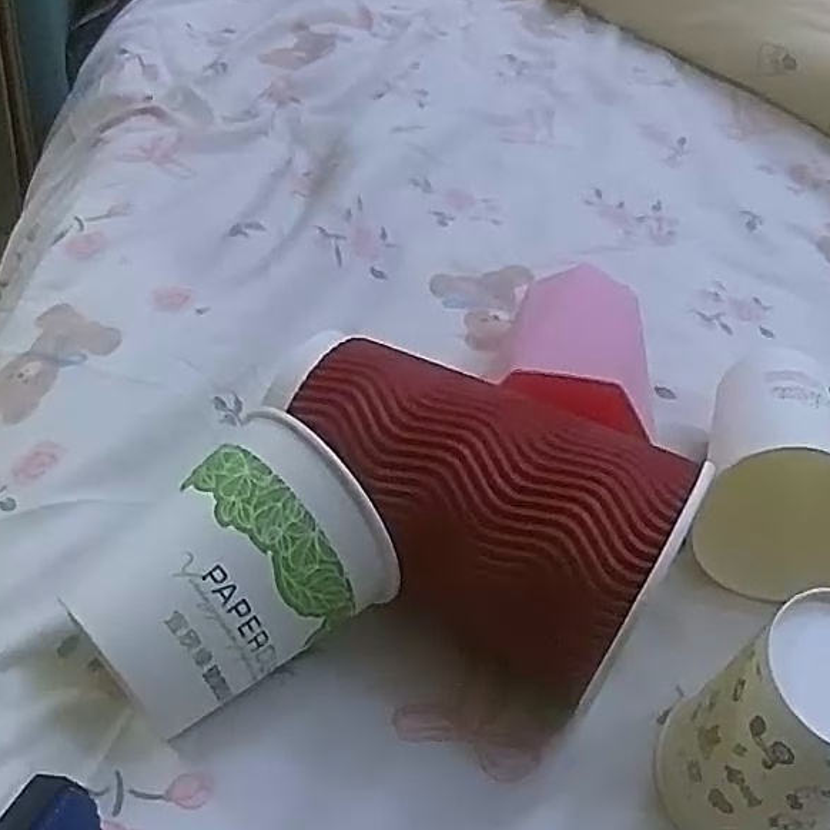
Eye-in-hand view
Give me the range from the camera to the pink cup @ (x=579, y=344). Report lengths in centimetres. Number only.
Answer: 30.4
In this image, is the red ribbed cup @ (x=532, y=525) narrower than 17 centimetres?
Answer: yes
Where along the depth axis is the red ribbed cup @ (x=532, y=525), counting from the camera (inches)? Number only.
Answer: 9.3
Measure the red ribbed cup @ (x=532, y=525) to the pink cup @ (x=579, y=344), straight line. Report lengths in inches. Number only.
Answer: 3.8
